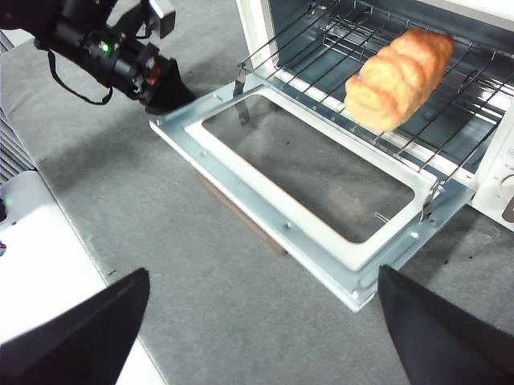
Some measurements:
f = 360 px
1. The white block at pixel (48, 265), relative to the gripper: left side or right side?
A: left
B: right
A
2. How far must you still advance to be level with the white block at pixel (48, 265)?
A: 16.2 cm
B: 24.3 cm
B
